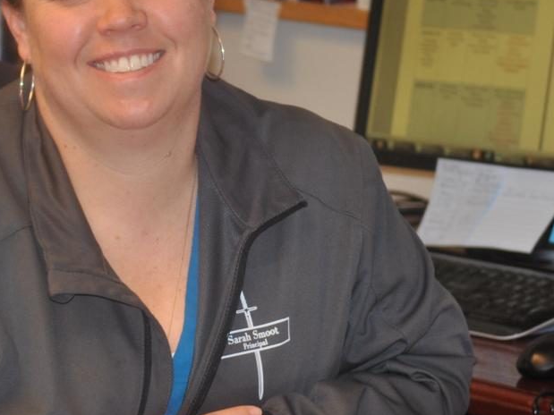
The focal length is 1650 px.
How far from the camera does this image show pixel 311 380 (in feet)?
5.03

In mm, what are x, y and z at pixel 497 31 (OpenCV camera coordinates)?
(281, -225, 2123)

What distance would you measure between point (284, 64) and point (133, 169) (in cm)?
118

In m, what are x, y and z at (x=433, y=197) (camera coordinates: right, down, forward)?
(0.20, -0.01, 2.17)

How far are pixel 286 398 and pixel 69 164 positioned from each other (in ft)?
0.97

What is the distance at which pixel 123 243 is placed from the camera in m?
1.52

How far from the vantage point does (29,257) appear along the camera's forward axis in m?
1.41

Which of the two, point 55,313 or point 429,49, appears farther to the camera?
point 429,49

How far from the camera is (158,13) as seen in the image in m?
1.50

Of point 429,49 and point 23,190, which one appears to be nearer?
point 23,190

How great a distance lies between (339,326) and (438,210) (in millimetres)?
645

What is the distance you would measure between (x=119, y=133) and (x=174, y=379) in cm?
23

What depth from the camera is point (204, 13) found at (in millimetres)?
1548

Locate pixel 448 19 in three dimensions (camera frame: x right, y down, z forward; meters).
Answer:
(0.22, -0.25, 2.16)

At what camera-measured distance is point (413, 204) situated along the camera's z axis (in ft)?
7.67

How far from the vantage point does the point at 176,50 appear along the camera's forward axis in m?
1.51

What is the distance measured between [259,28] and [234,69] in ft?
0.40

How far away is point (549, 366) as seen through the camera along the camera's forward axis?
165cm

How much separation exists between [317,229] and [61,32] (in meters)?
0.30

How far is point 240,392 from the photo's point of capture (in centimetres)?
150
